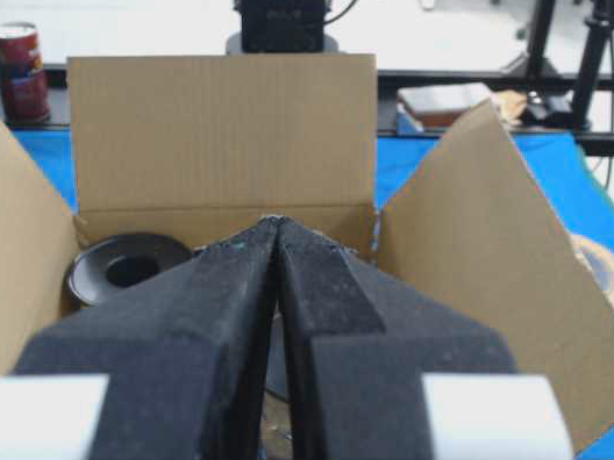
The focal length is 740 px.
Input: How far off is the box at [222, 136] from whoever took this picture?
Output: 47.3 cm
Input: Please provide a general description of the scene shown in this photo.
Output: The photo shows a dark gripper positioned over an open cardboard box that contains several objects, including a black item on the left. The box rests on a bright blue surface, and a red can stands in the background at the upper left. Dark frame parts and a pale floor are visible farther back.
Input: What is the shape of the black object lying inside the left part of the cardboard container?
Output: The object is round, with a circular opening in its centre.
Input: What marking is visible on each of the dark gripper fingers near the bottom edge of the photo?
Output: Each finger bears a plain white rectangular patch.
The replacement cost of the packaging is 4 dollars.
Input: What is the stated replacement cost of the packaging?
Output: The stated replacement cost is 4 dollars.
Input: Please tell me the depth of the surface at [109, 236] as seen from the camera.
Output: 49.2 cm
